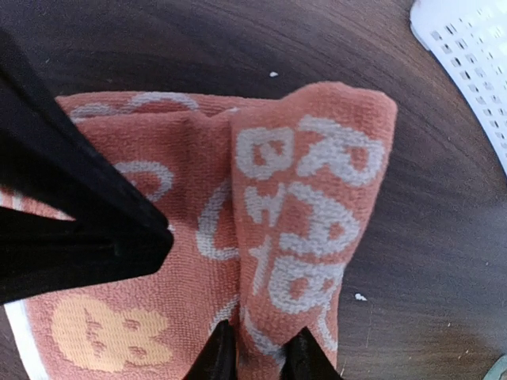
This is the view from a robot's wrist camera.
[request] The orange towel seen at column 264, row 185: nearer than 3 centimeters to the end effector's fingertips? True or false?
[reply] False.
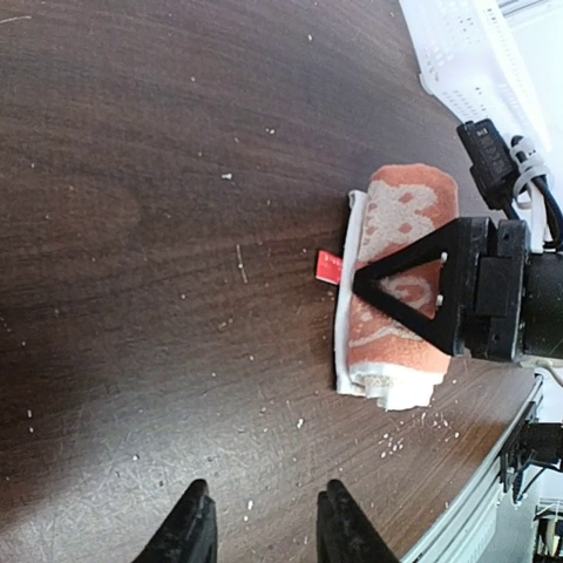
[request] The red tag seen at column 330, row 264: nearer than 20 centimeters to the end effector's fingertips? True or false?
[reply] True.
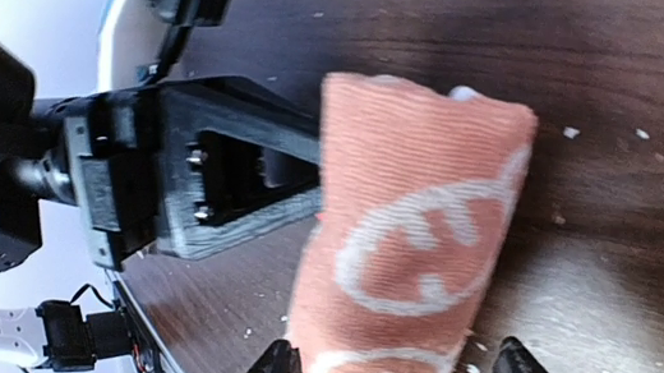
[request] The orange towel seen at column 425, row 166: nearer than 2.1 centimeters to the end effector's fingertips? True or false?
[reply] False.
